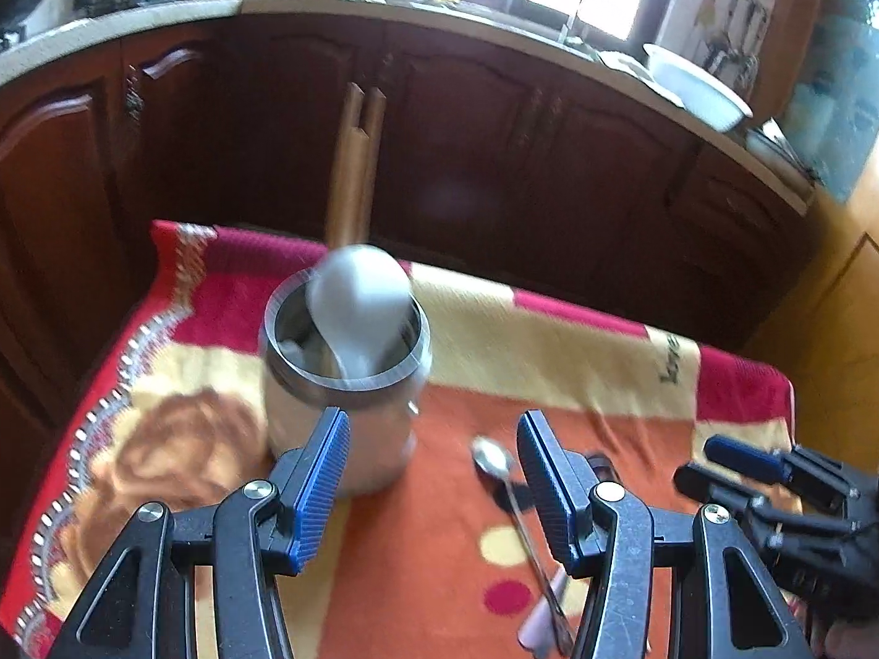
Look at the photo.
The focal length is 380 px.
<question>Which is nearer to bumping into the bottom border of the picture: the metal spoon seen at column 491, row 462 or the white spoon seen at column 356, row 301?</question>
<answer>the metal spoon</answer>
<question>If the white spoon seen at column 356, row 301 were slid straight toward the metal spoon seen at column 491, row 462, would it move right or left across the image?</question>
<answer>right</answer>
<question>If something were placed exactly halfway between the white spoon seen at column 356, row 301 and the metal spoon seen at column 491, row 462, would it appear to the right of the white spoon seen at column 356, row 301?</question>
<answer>yes</answer>
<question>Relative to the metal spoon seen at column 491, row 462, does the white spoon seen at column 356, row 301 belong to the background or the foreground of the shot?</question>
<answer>the foreground</answer>
